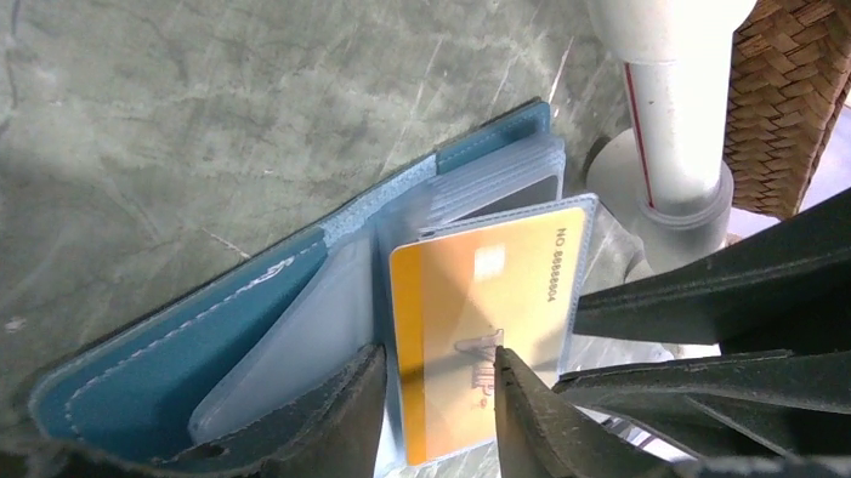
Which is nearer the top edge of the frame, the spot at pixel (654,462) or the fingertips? the fingertips
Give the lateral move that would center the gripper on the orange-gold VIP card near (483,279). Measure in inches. right by 0.5 in
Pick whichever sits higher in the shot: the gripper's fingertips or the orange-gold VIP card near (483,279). the orange-gold VIP card near (483,279)
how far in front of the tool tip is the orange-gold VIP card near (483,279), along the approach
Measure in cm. 1.0 cm
